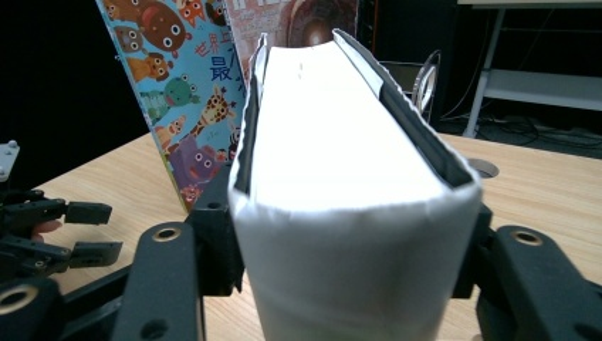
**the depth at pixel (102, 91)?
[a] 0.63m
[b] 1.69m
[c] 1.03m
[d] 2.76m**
c

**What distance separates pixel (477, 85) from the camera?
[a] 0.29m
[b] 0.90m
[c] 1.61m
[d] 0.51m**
c

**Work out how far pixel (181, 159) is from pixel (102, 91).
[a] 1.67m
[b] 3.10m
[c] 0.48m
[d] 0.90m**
d

